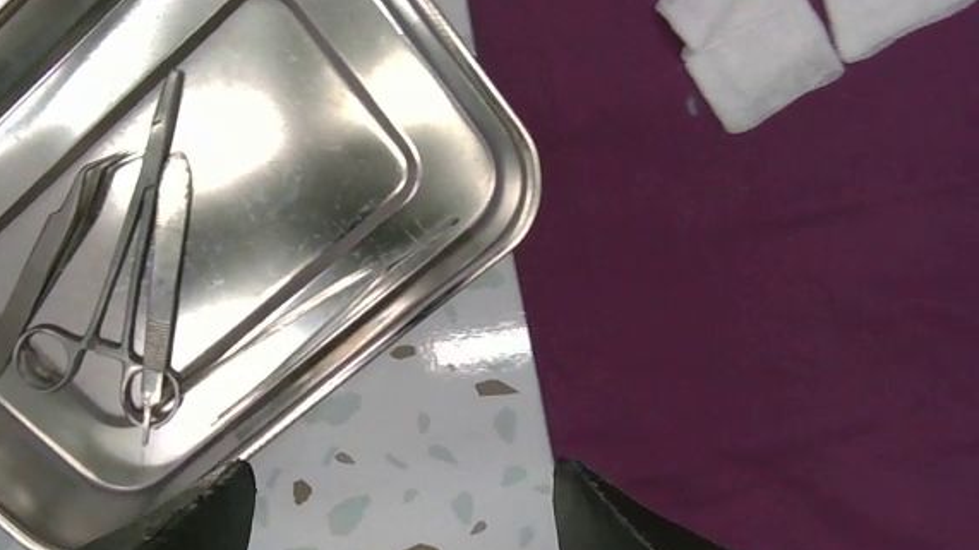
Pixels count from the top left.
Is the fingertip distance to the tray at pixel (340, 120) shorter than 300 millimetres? yes
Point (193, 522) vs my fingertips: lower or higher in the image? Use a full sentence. Point (193, 522) is lower in the image.
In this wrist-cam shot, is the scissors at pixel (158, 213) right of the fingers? no
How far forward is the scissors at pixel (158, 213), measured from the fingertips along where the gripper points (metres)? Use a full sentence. Along the gripper's pointing direction, the scissors at pixel (158, 213) lies ahead of the fingertips by 0.133 metres.
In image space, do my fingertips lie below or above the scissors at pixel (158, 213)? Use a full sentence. In the picture, the fingertips are below the scissors at pixel (158, 213).
